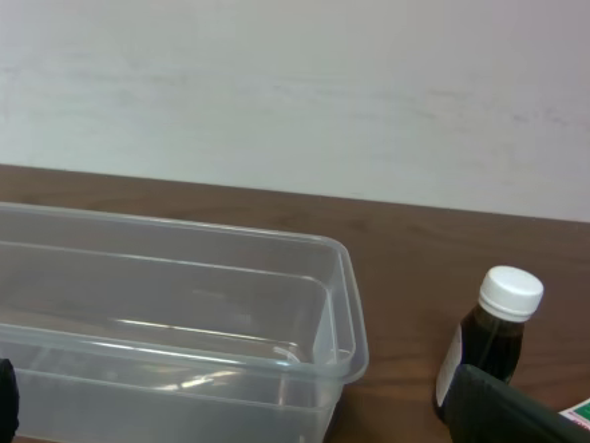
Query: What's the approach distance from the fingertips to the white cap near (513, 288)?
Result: 0.141 m.
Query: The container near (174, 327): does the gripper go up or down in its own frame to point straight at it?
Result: Down.
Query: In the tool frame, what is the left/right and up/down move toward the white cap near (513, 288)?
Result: 0.160 m right and 0.056 m down.
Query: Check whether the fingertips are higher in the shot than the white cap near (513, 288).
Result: No.
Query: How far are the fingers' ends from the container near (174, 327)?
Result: 0.270 m.
